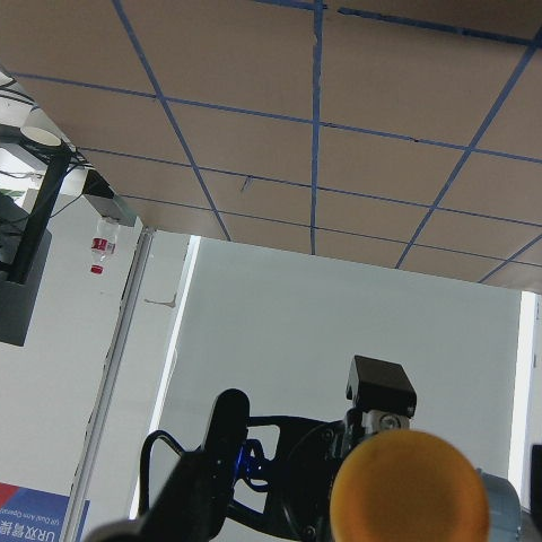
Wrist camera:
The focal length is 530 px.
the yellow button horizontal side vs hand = right
